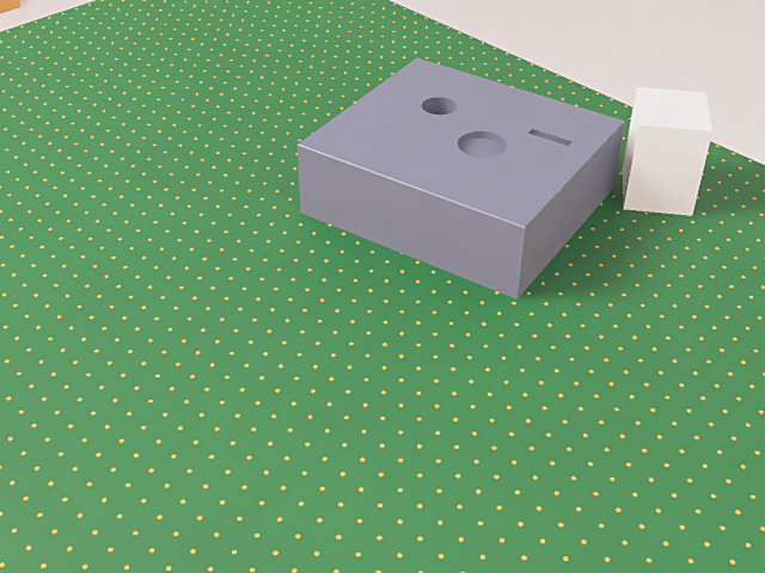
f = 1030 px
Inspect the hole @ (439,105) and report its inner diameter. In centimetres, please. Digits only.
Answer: 1.9
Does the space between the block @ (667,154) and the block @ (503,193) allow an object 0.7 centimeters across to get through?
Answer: No
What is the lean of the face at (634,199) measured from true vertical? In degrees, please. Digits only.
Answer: 0
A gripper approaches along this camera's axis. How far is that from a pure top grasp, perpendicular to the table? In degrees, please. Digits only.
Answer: 51
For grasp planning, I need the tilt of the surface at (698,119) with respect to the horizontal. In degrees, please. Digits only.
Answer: 0
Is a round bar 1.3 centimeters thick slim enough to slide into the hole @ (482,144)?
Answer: Yes
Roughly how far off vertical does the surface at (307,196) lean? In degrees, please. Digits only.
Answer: 0
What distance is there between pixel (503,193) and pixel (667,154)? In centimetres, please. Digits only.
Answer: 10.1
